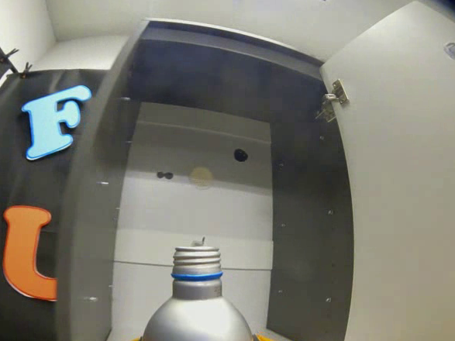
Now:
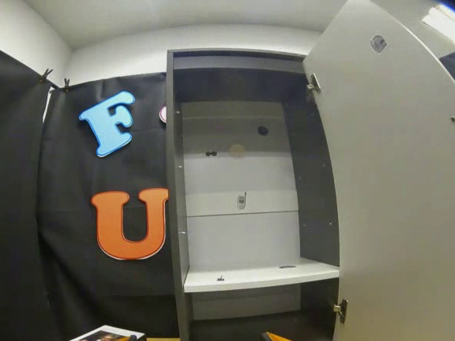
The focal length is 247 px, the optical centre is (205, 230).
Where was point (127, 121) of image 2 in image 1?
[73, 120]
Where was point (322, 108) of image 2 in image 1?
[347, 125]
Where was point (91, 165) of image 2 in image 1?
[16, 168]
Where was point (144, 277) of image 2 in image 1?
[52, 327]
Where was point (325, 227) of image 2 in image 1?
[317, 302]
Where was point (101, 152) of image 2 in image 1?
[32, 153]
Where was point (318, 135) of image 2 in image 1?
[330, 166]
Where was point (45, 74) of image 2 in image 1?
[9, 54]
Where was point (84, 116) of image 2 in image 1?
[27, 107]
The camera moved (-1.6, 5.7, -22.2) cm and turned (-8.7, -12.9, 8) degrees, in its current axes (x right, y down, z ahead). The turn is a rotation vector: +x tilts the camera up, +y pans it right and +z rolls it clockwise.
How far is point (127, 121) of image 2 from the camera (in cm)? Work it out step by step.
In image 1: (73, 120)
Lens distortion: too large to triangulate
Depth by eye: about 91.2 cm
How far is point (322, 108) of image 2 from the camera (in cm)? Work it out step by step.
In image 1: (347, 125)
Lens distortion: too large to triangulate
Depth by eye: about 44.0 cm
